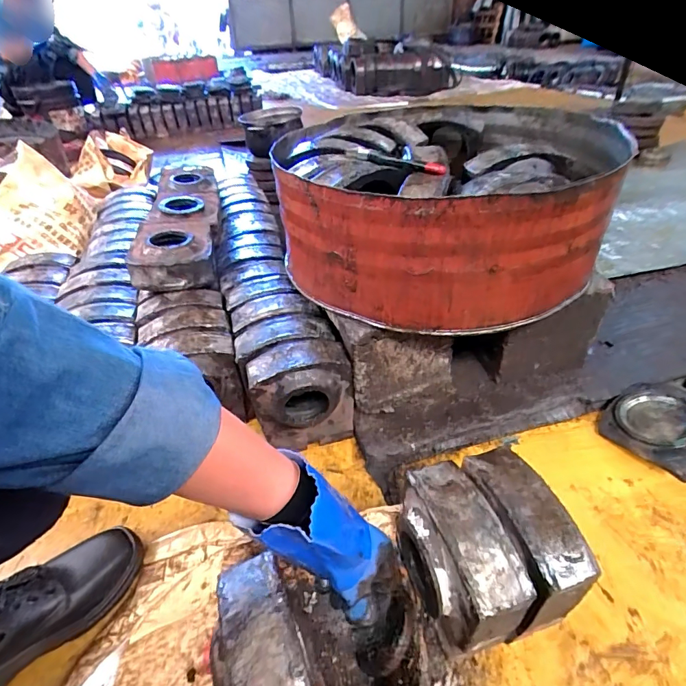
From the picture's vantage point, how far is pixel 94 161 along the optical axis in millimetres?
1633

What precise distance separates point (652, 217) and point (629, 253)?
1.293ft

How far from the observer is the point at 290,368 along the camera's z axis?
0.597 m

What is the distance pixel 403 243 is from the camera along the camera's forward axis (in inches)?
20.31

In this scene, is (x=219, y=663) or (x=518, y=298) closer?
(x=219, y=663)

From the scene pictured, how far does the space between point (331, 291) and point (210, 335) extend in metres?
0.219

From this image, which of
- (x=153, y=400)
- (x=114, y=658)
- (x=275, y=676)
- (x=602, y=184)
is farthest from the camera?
(x=602, y=184)

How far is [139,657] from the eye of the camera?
0.461 m

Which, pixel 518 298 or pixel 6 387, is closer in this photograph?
pixel 6 387

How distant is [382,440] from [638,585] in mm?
373

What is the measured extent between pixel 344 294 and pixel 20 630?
1.803 feet

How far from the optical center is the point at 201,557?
0.546 metres

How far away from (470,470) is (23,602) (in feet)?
1.710

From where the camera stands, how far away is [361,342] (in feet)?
2.024

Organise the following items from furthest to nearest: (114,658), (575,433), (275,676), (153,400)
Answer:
1. (575,433)
2. (114,658)
3. (275,676)
4. (153,400)

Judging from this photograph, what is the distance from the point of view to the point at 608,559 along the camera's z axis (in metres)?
0.544

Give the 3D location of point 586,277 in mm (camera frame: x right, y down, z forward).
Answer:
(385, -104, 653)

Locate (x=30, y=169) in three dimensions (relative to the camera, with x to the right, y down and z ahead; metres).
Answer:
(-0.914, -0.507, 1.208)

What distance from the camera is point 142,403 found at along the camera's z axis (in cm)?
24.5

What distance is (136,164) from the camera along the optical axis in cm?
175.6

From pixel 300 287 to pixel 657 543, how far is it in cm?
63.2

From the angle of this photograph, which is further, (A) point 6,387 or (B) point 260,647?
(B) point 260,647

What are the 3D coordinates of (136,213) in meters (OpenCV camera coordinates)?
(-0.603, -0.378, 1.207)
